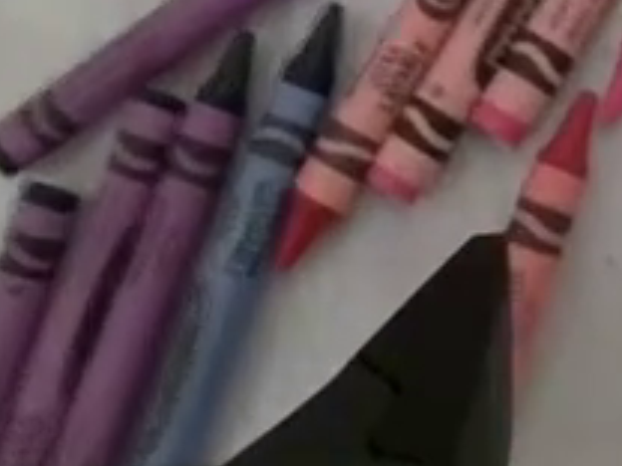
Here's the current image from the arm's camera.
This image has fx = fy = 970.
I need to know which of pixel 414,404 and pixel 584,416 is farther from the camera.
Pixel 584,416
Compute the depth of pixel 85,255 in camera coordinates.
15.5 centimeters
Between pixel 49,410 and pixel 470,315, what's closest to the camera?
Pixel 470,315
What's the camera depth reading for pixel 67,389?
15.5 centimeters
